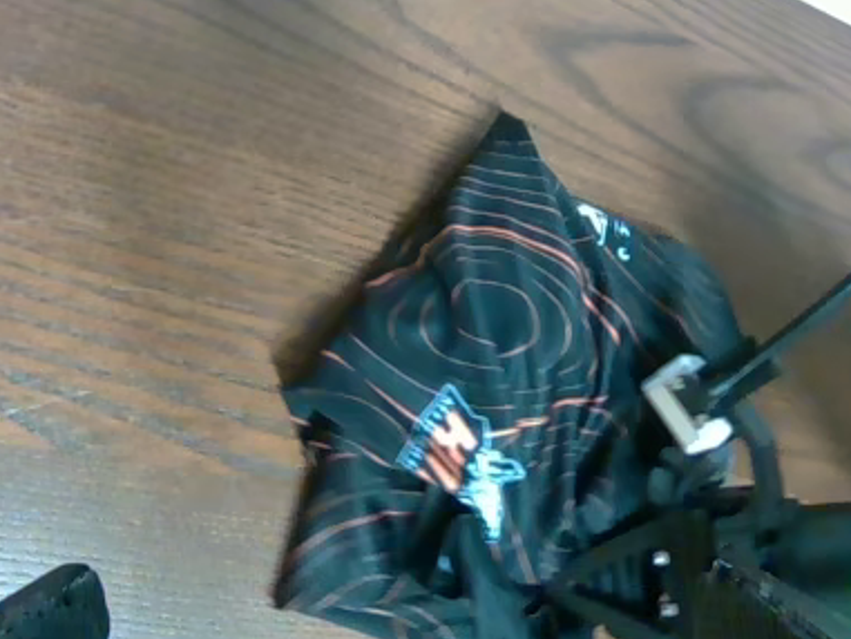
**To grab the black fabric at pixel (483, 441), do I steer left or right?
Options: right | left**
right

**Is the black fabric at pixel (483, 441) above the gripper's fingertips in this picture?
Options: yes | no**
yes

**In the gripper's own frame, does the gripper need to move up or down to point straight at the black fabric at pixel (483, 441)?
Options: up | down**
down

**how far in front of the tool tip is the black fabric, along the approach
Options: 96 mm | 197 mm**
197 mm

